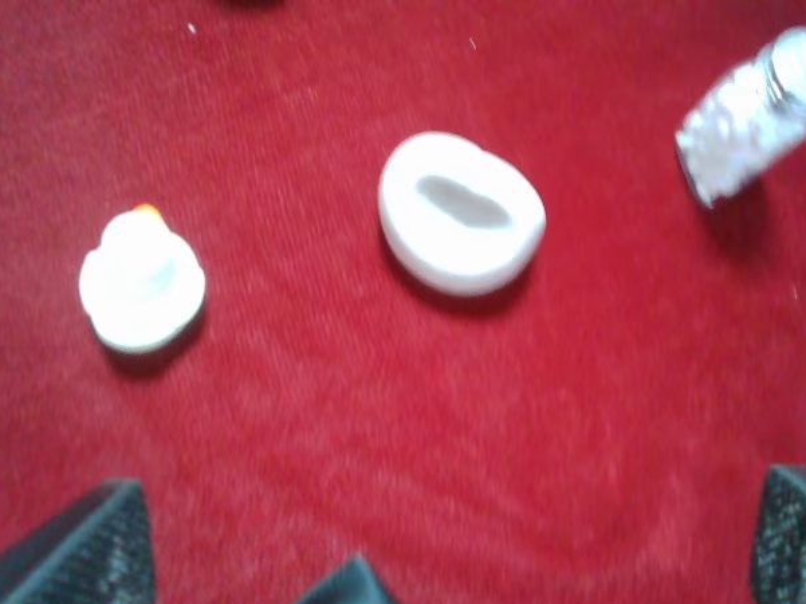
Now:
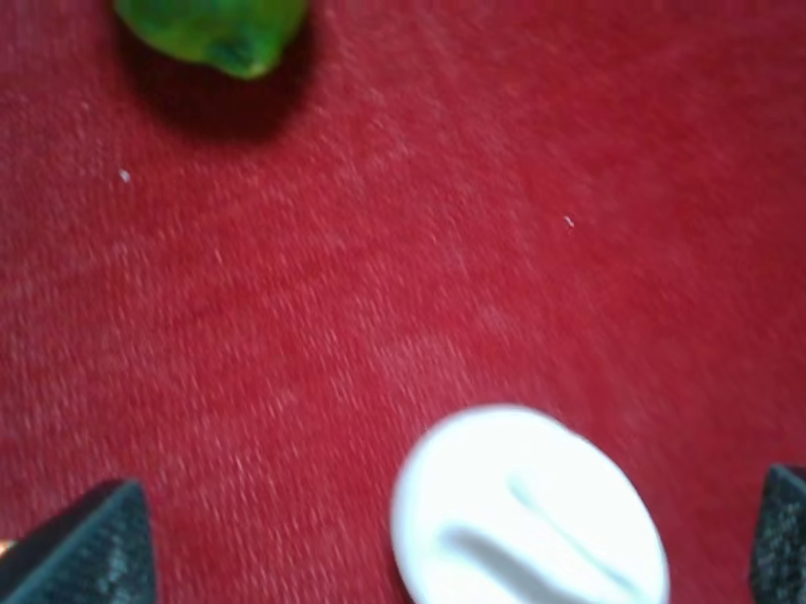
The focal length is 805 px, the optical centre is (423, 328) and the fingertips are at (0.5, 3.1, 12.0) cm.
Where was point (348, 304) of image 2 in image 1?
[338, 98]
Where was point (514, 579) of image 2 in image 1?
[454, 209]
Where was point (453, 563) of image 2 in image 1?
[417, 204]
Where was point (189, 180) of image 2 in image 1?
[231, 30]
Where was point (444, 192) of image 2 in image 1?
[393, 31]
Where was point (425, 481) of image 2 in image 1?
[396, 166]
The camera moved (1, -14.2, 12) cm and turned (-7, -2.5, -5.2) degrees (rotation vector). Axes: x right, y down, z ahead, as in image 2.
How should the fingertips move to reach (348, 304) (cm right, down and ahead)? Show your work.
Same point in image 1: (338, 98)
Lens distortion: small
Corrected for the turn = (338, 98) rotated by (7, 2.5, 5.2) degrees = (397, -17)
Parallax in y = -17 - 304 = -321 px
Pixels from centre = -17 - 328 = -345 px
Depth = (focal length · move down - pixels from centre · move ahead) / parallax = (805 · (-14.2) - (-345) · 12) / (-321) = (-11431 - (-4140)) / (-321) = -7291 / (-321) = 22.7 cm
Right of the camera = (x - centre x) · depth / focal length = (348 - 423) · 22.7 / 805 = -2.1 cm
Down from the camera = (y - centre y) · depth / focal length = (304 - 328) · 22.7 / 805 = -0.7 cm
From the fingertips = (right, down, depth) - fingertips = (-2.1, -0.7, 22.7) - (0.5, 3.1, 12.0) = (-2.6, -3.8, 10.7) cm
Between the fingers? no
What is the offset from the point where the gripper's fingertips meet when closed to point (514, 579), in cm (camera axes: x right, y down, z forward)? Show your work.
Same point in image 1: (454, 209)
Lens distortion: small
Corrected for the turn = (454, 209) rotated by (7, 2.5, 5.2) degrees = (506, 111)
Parallax in y = 111 - 579 = -468 px
Pixels from centre = 111 - 328 = -217 px
Depth = (focal length · move down - pixels from centre · move ahead) / parallax = (805 · (-14.2) - (-217) · 12) / (-468) = (-11431 - (-2604)) / (-468) = -8827 / (-468) = 18.9 cm
Right of the camera = (x - centre x) · depth / focal length = (514 - 423) · 18.9 / 805 = 2.1 cm
Down from the camera = (y - centre y) · depth / focal length = (579 - 328) · 18.9 / 805 = 5.9 cm
From the fingertips = (right, down, depth) - fingertips = (2.1, 5.9, 18.9) - (0.5, 3.1, 12.0) = (1.6, 2.8, 6.9) cm
Between the fingers? no
